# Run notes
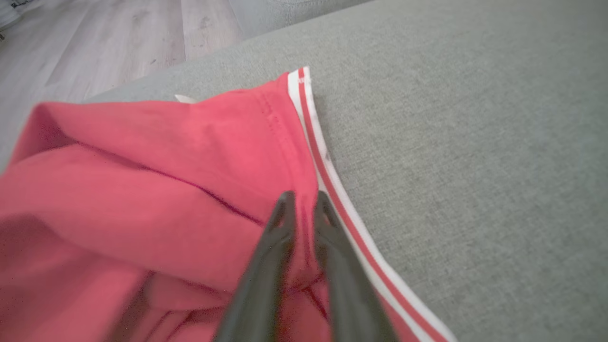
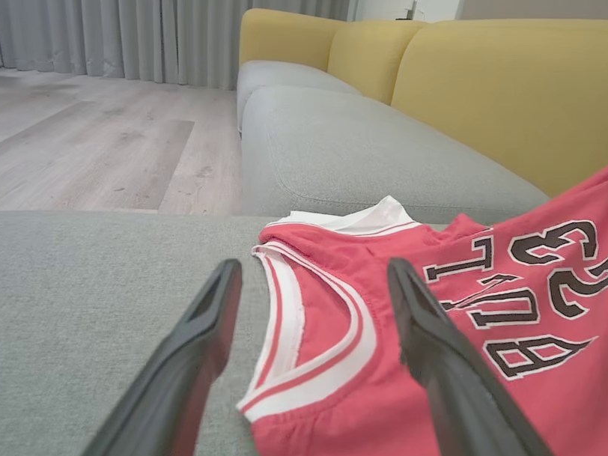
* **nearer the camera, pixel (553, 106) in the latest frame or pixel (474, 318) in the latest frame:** pixel (474, 318) in the latest frame
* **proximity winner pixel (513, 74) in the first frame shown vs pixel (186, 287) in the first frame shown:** pixel (186, 287) in the first frame shown
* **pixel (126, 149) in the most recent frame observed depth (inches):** 64.1
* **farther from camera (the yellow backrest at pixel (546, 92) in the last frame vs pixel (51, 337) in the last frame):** yellow backrest at pixel (546, 92) in the last frame
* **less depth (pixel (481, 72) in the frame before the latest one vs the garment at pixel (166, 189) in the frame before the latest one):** garment at pixel (166, 189) in the frame before the latest one
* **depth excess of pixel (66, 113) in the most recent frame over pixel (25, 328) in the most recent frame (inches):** 72.4
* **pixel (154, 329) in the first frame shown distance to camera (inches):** 3.0
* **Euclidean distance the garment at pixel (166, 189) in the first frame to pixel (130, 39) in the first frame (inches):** 62.5
